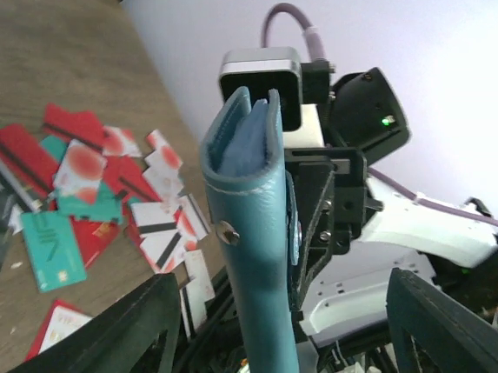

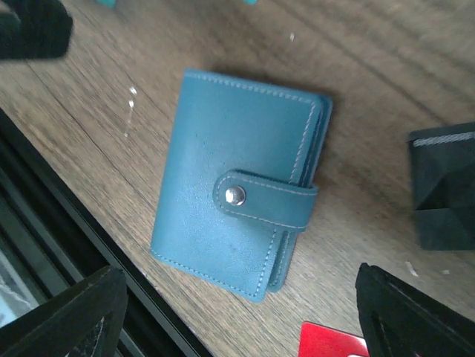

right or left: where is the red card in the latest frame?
Right
